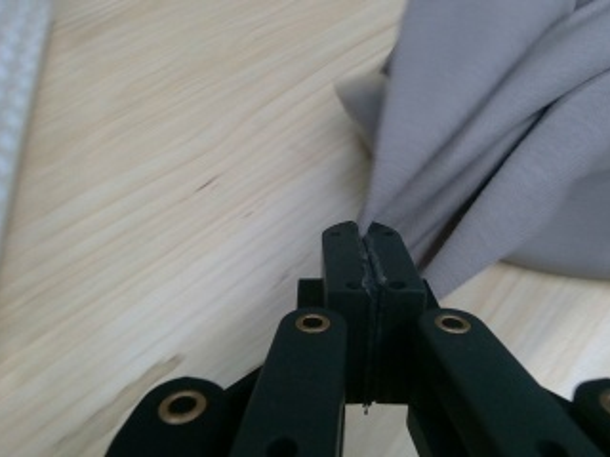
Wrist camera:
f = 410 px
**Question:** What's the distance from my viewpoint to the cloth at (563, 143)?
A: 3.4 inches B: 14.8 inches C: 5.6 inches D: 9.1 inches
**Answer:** C

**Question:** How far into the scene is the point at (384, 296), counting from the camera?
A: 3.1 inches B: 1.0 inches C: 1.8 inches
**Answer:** A

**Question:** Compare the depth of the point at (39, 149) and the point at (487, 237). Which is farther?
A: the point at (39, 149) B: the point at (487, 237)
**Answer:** A

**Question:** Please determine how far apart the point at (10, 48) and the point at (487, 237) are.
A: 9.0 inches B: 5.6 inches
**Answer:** A

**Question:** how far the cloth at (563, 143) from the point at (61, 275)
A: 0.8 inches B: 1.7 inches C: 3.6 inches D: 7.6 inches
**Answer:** D

